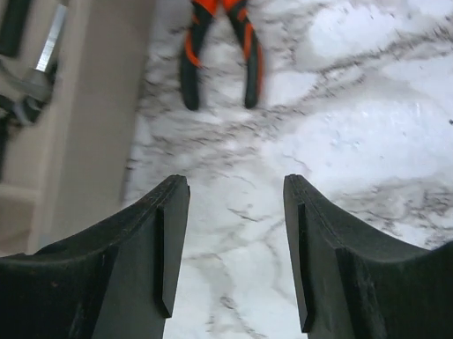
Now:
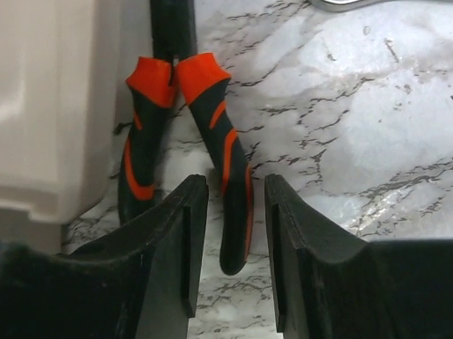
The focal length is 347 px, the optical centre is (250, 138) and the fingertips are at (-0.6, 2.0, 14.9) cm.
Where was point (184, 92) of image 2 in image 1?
[224, 3]
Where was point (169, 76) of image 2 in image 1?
out of view
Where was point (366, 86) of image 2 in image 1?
[322, 9]
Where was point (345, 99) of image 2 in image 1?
[310, 16]
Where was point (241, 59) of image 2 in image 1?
out of view
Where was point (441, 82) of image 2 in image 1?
[365, 8]
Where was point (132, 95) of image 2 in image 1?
[194, 6]
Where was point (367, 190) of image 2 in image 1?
[321, 69]
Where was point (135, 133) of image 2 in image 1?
[194, 26]
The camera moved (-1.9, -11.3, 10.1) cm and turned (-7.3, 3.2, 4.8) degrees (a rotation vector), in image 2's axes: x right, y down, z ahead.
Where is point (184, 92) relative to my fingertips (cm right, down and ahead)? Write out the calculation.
In image 1: (224, 3)
Lens distortion: small
Corrected for the turn = (224, 3) rotated by (7.3, -3.2, -4.8) degrees = (188, -48)
Shift in y = -48 - 92 = -140 px
Pixels from centre = -48 - 138 = -186 px
Depth = (focal length × move down - pixels from centre × move ahead) / shift = (347 × (-11.3) - (-186) × 10.1) / (-140) = (-3921.1 - (-1878.6)) / (-140) = -2042.5 / (-140) = 14.6 cm
Right of the camera = (x - centre x) × depth / focal length = (184 - 250) × 14.6 / 347 = -2.8 cm
Down from the camera = (y - centre y) × depth / focal length = (92 - 138) × 14.6 / 347 = -1.9 cm
Offset = (right, down, depth) - fingertips = (-2.8, -1.9, 14.6) - (-0.6, 2.0, 14.9) = (-2.2, -3.9, -0.3) cm
Between the fingers? no
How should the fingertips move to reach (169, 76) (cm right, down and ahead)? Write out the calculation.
In image 1: out of view, so can't triangulate
Depth by eye ≈ 14.2 cm
Right of the camera = (x - centre x) × depth / focal length = (169 - 250) × 14.2 / 347 = -3.3 cm
Down from the camera = (y - centre y) × depth / focal length = (76 - 138) × 14.2 / 347 = -2.5 cm
Offset = (right, down, depth) - fingertips = (-3.3, -2.5, 14.2) - (-0.6, 2.0, 14.9) = (-2.7, -4.5, -0.7) cm
Between the fingers? no
